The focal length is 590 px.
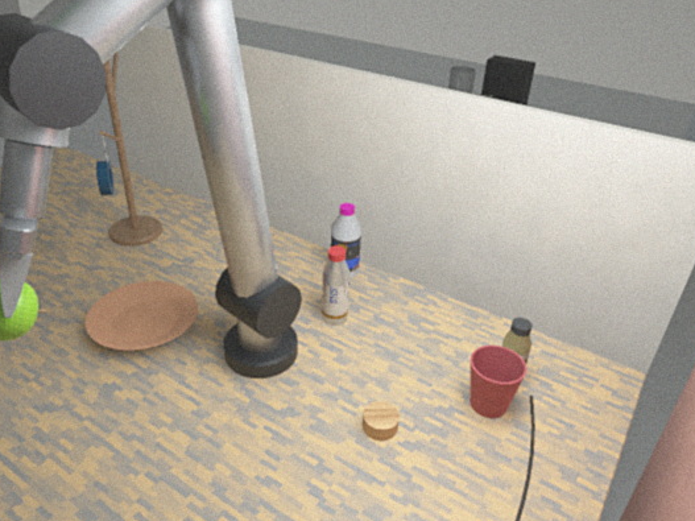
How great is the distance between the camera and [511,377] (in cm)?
90.9

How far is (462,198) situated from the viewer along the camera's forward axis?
1.274m

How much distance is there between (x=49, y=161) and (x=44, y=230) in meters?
0.784

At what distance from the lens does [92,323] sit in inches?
39.81

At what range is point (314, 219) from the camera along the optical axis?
1.545m

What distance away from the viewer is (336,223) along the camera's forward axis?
1.133m

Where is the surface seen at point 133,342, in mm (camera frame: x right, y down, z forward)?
(-363, 139, 998)

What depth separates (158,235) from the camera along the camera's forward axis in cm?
128.1

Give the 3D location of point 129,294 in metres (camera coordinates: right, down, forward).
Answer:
(-0.404, 0.064, 1.089)

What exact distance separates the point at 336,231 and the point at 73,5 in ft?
2.145

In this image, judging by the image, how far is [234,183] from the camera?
752 mm

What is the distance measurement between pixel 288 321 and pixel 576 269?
625 millimetres

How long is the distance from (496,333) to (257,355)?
16.83 inches

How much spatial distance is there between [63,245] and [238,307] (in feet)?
1.868

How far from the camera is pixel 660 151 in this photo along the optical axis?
40.14 inches

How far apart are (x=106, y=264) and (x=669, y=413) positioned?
172.4cm

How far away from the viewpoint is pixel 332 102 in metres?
1.343

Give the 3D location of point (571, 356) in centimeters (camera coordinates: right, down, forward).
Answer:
(38.2, 16.4, 102.1)
